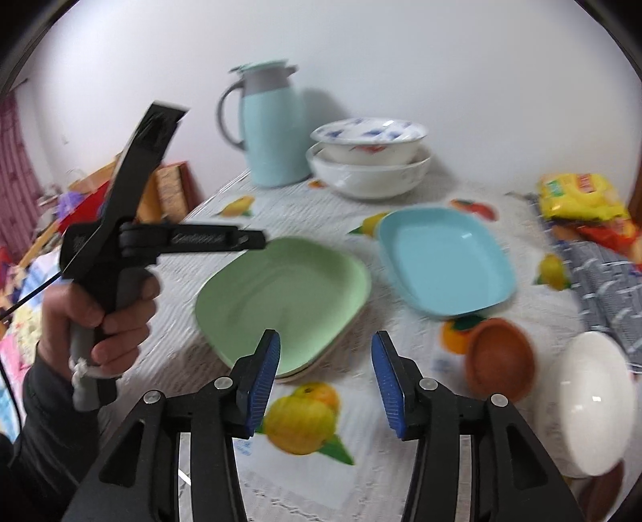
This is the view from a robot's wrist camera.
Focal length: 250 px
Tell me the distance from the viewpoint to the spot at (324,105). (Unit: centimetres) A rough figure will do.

I'd estimate 42 centimetres.

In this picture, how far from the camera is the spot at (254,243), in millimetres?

Close to 202 millimetres.

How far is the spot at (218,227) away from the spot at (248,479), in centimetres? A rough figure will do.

About 18 centimetres, straight-line.

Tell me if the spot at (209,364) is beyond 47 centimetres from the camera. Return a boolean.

false

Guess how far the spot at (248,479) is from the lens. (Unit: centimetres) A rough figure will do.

The depth is 13 centimetres.

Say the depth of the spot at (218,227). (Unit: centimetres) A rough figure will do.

15 centimetres from the camera.

